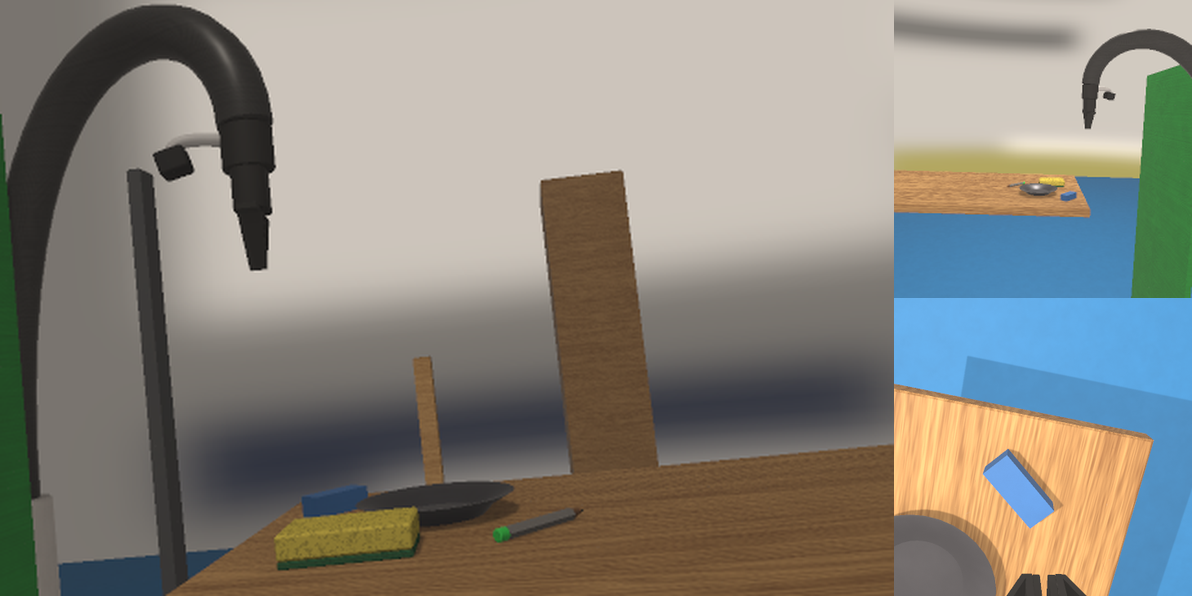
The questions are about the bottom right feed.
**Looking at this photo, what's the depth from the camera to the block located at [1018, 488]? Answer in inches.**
14.2 in.

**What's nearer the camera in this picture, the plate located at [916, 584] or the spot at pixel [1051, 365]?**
The plate located at [916, 584].

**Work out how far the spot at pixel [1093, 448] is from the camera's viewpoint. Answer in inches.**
14.8 in.

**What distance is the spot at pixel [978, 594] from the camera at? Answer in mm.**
394 mm.

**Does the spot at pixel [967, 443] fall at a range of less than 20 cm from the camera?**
Nope.

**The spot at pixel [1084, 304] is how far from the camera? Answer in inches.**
48.1 in.

